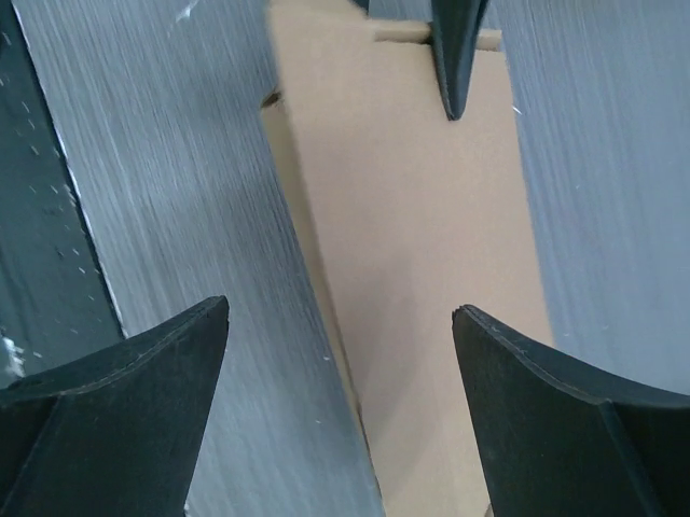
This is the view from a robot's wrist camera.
[request] hey which is further back, the spot at (607,102) or the spot at (98,100)
[reply] spot at (607,102)
[request] How far back from the lens is the spot at (319,46)? Give it in m. Number only.
[reply] 0.155
[request] Tell me which of the spot at (300,447) and the spot at (104,37) is more distant from the lens.
[reply] spot at (300,447)
[request] I want the one farther from the camera, the spot at (471,50) or the spot at (7,142).
[reply] spot at (7,142)
[request] So how far is the spot at (300,447) from the spot at (98,100)? Give it in m. Number only.
[reply] 0.283
[request] From the spot at (319,46), how far is the spot at (7,142)? Give it in m. Number only.
[reply] 0.218
